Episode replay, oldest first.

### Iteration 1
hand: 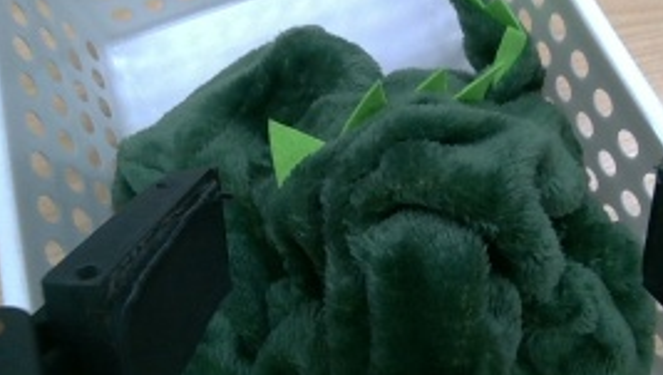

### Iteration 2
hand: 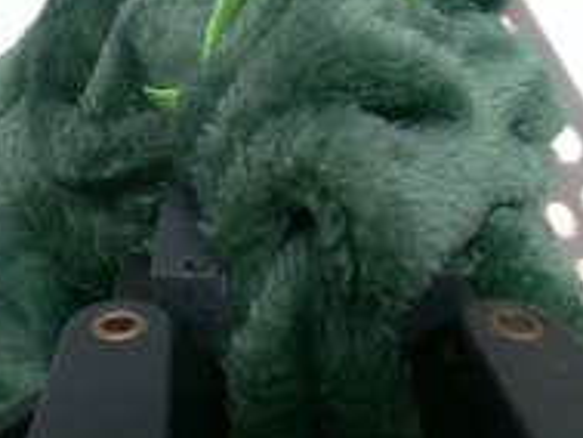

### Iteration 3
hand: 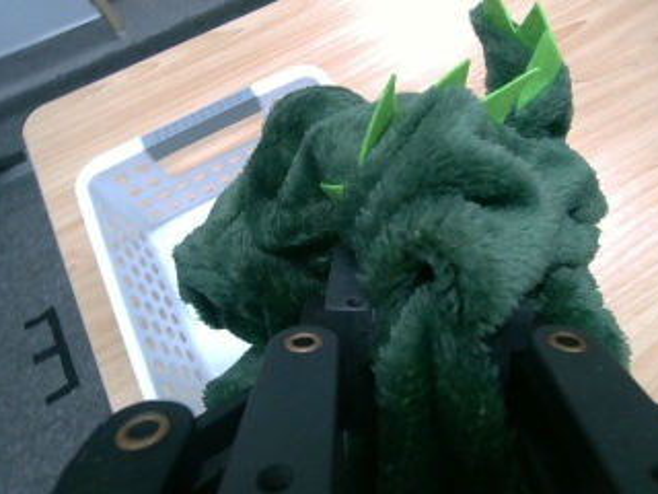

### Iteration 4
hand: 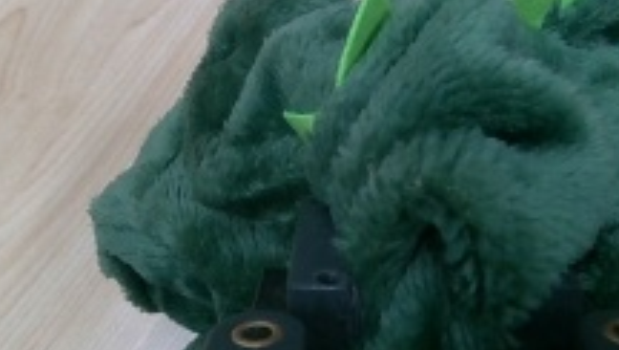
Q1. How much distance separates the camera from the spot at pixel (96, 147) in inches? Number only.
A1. 10.4

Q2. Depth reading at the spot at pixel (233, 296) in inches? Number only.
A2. 4.5

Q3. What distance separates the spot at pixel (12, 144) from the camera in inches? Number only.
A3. 10.6

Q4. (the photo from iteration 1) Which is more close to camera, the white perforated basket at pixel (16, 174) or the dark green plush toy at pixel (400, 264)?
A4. dark green plush toy

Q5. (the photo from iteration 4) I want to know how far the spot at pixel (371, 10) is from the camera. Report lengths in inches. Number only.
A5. 3.9

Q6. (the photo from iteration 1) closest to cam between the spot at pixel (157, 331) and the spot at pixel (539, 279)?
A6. spot at pixel (157, 331)

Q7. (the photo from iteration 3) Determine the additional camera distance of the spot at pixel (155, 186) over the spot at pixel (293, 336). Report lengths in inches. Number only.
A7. 9.5

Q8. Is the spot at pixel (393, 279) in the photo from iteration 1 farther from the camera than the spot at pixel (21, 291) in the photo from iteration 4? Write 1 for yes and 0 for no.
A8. 0

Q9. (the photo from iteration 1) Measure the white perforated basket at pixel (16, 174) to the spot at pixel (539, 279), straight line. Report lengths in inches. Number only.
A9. 5.4

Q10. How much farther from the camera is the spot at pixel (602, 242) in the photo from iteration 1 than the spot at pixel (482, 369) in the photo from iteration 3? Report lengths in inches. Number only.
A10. 3.2

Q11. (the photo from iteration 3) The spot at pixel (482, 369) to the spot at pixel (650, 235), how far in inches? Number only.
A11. 12.2

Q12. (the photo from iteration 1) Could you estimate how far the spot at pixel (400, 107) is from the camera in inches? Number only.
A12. 4.8

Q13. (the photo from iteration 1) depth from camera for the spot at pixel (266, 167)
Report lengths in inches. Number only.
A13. 6.0

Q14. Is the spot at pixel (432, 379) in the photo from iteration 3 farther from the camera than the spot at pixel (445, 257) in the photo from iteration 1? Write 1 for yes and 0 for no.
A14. 0

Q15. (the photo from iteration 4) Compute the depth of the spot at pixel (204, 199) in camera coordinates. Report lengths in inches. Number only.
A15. 4.8

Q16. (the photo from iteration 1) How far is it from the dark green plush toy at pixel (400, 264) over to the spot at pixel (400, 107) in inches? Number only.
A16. 1.4

